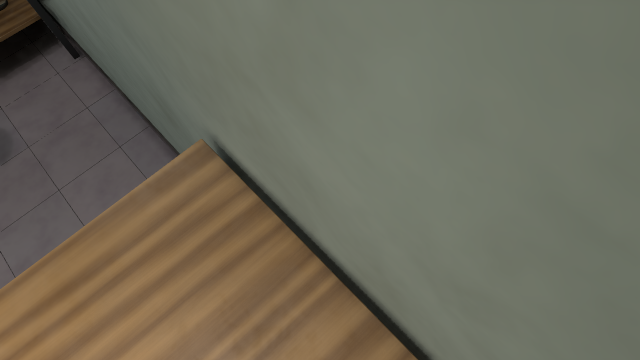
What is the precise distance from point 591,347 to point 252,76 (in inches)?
12.56

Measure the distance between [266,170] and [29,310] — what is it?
0.430m

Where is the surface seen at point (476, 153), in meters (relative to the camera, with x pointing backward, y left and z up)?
(-0.211, -0.075, 0.013)

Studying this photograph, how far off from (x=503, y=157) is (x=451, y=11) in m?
0.071

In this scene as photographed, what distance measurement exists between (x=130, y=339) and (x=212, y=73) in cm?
41.2

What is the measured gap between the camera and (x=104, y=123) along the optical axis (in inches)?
73.25

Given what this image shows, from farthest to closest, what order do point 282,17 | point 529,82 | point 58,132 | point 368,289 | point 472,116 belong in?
point 58,132
point 368,289
point 282,17
point 472,116
point 529,82

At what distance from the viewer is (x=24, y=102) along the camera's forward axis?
6.411 ft

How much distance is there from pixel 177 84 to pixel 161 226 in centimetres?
23.4

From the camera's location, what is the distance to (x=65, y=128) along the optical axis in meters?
1.865

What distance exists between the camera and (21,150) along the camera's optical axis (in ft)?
6.001

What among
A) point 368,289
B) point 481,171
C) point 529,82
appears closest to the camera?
point 529,82

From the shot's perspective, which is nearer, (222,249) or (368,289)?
(368,289)

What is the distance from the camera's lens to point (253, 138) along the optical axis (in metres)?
0.552

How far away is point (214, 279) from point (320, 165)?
0.349 m

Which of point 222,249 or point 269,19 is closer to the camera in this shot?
point 269,19

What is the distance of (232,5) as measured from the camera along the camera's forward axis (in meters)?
0.321

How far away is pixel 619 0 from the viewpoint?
116 mm

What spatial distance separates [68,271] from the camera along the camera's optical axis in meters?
0.698

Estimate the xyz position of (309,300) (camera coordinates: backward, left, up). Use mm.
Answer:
(-646, 15, -177)

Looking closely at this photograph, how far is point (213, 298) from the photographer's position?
2.162ft

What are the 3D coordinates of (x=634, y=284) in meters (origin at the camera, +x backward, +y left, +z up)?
(-0.186, -0.133, -0.044)

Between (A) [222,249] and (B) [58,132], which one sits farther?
(B) [58,132]
